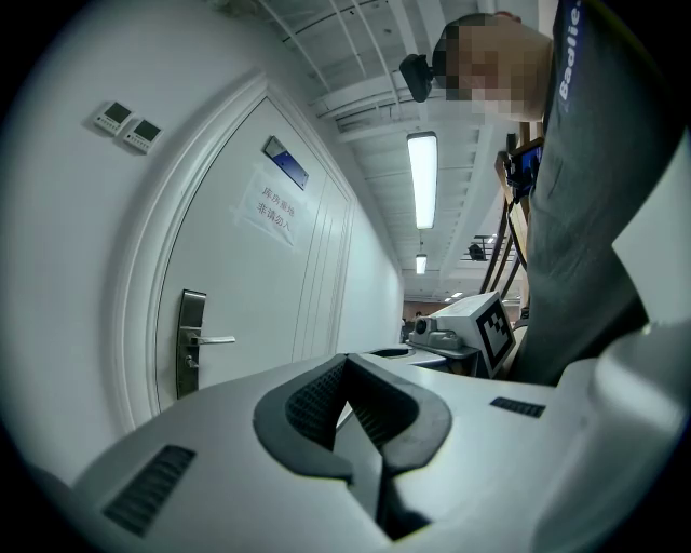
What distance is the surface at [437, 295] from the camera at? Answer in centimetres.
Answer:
438.4 centimetres
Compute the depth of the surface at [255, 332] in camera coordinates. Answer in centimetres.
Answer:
56.2 centimetres
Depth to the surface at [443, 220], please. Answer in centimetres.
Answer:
210.3 centimetres
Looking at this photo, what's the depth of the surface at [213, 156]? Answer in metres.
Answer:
0.365 metres
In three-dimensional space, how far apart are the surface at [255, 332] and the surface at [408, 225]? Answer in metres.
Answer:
2.463 metres
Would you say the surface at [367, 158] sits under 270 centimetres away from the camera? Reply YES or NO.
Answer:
YES
